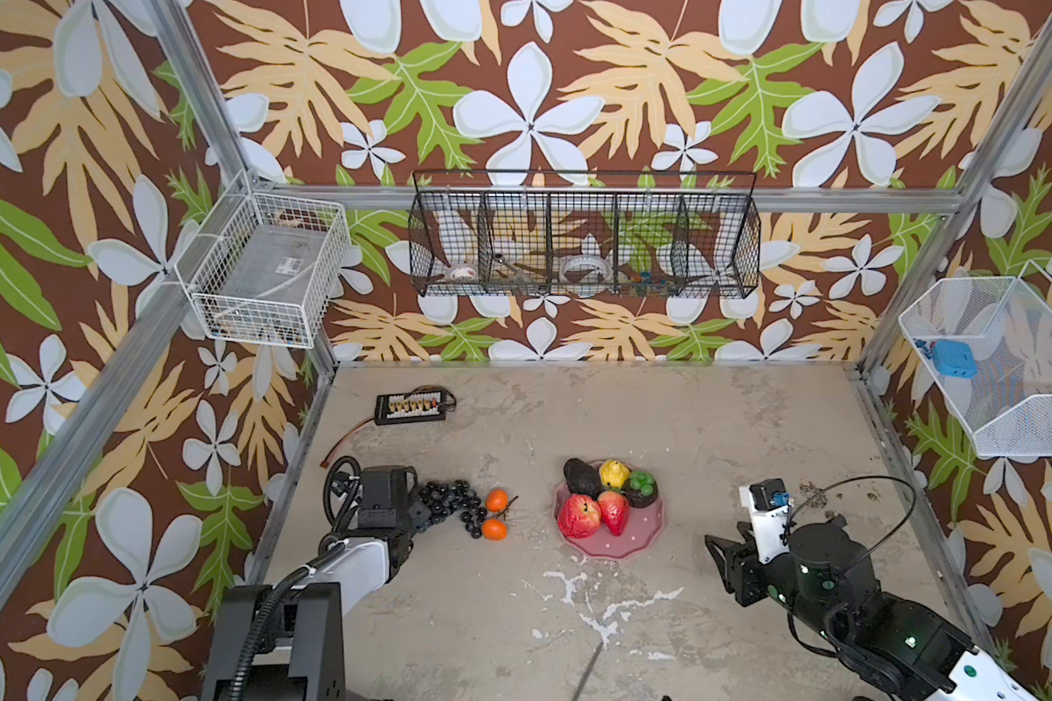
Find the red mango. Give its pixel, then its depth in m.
(614, 508), 0.935 m
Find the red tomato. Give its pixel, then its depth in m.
(577, 515), 0.907 m
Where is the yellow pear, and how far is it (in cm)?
(615, 474), 98.6 cm
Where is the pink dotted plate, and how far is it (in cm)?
(644, 524), 97.0 cm
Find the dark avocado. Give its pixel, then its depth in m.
(579, 478), 0.974 m
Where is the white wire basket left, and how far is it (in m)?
(253, 266), 0.871 m
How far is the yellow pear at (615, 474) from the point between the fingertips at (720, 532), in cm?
27.0
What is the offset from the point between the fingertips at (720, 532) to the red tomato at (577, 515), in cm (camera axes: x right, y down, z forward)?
-18.9, 0.3, 15.5
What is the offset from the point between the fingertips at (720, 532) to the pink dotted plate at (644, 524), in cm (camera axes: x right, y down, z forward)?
-7.3, 3.0, 21.8
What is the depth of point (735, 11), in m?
0.748
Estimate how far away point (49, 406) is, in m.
0.585
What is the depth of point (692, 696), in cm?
81.5
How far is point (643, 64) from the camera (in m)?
0.798
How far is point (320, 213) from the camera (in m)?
0.933
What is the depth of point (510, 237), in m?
0.999
